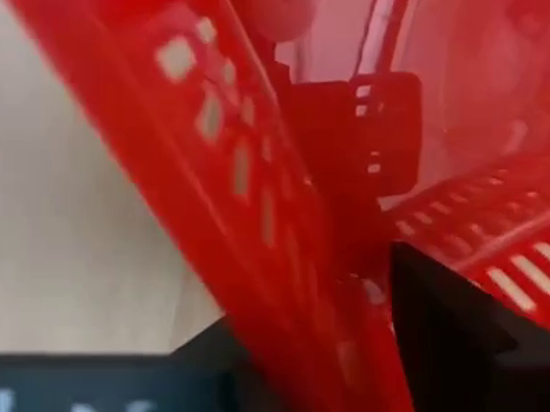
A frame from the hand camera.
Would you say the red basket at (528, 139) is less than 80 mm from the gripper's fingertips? yes
